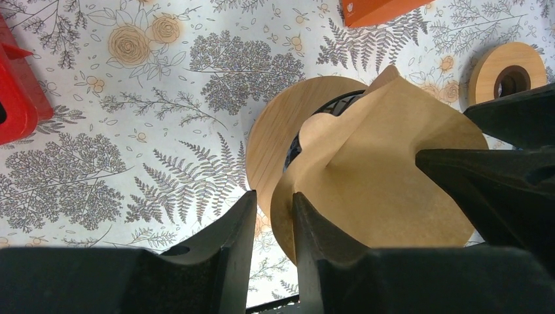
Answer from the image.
Query: Distance of the spot at (377, 168) from the lens? No need to be exact.
Result: 0.17 m
Query: Would the spot at (25, 152) be farther from the viewpoint than the spot at (462, 106)?
Result: Nope
Query: For this image, determine the depth of the spot at (156, 38). No need to be exact.
Result: 0.29 m
Query: between the spot at (244, 39) and the spot at (431, 80) which is further from camera
Result: The spot at (431, 80)
Query: How far does the spot at (42, 125) lie from the point of view of this shot? No need to be exact.
Result: 0.28 m
